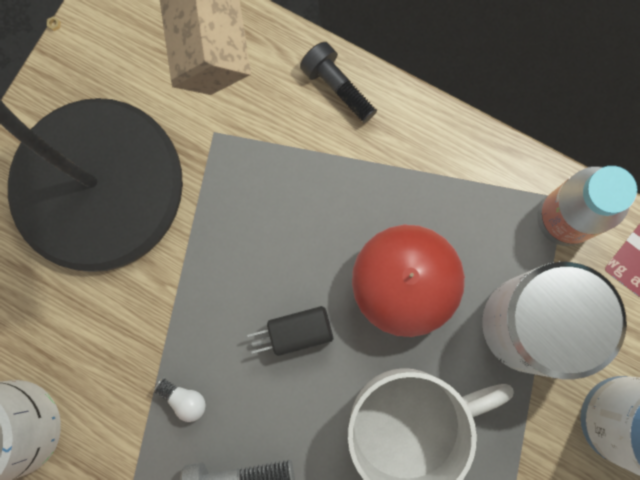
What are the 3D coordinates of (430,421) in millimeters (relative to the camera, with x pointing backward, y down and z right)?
(-568, 137, 84)

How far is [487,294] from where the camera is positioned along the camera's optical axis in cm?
58.3

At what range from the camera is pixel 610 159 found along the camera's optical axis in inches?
51.98

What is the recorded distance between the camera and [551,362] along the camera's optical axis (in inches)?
18.36

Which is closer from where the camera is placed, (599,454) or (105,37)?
(599,454)

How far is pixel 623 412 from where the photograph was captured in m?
0.48

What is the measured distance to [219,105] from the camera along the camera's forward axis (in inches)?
24.30

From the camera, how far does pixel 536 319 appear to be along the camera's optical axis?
47.0cm

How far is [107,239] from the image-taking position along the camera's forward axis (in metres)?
0.59

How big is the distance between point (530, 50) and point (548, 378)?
2.203 ft

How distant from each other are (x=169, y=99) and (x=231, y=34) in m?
0.33

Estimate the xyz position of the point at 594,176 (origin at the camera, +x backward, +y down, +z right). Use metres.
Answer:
(-0.480, -0.041, 0.176)

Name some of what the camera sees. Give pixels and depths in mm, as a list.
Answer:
- mug (417, 426): 569 mm
- charger (296, 331): 558 mm

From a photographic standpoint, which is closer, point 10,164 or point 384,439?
point 384,439

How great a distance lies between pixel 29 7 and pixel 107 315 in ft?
4.18

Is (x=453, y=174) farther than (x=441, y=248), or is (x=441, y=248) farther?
(x=453, y=174)

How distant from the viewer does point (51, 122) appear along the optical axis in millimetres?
605

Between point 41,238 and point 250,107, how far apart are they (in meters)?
0.20
